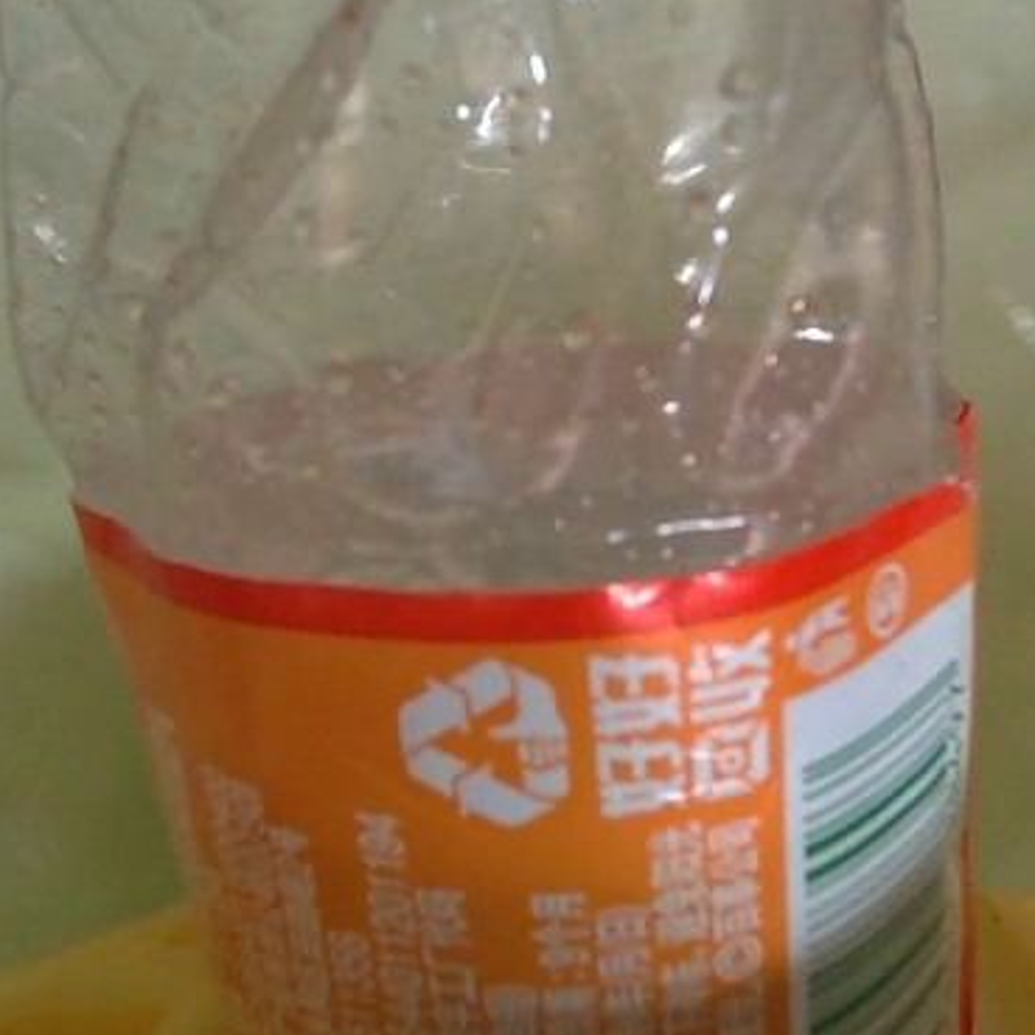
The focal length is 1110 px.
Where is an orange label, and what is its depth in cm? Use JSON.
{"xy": [579, 884], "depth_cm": 5.4}
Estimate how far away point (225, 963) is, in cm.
6.3
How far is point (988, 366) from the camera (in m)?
0.178
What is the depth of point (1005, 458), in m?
0.181
